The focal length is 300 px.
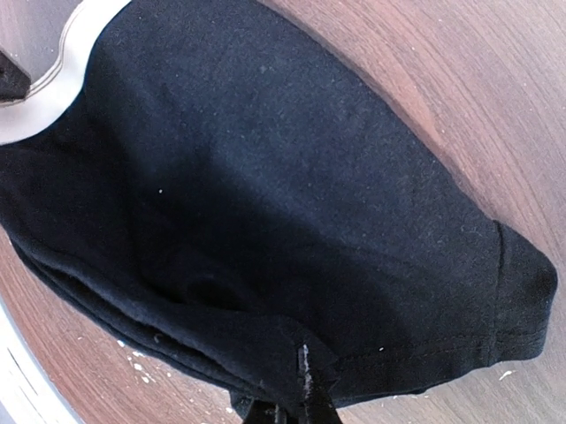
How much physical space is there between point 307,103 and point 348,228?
1.72 inches

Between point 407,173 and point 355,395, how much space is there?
0.09 m

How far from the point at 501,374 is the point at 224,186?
0.15 meters

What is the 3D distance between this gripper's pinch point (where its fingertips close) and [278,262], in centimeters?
3.8

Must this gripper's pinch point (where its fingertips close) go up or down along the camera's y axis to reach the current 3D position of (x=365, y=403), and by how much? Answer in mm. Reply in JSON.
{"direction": "down", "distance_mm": 30}

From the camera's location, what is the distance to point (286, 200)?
100mm

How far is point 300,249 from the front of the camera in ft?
0.34

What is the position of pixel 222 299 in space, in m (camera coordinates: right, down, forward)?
(-0.023, 0.032, 0.101)

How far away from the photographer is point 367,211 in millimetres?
95

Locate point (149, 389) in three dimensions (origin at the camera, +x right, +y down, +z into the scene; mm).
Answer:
(-73, 95, 128)

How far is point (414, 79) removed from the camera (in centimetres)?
9.7

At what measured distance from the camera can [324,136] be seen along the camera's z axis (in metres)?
0.10

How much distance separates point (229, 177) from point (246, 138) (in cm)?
1.5

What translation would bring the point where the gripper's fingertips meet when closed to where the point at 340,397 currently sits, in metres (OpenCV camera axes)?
(0.020, 0.020, 0.009)

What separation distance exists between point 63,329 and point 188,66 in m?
0.17

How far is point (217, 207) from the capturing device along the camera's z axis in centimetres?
10.5

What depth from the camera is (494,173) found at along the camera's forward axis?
95mm

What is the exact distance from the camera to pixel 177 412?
0.13 meters

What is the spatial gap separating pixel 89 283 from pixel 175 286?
0.03 meters

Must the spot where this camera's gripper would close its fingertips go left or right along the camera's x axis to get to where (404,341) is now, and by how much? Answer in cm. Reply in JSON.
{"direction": "right", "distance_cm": 4.2}

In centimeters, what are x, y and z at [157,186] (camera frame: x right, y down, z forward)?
(-5.0, -0.9, 10.8)

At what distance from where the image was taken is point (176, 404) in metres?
0.13
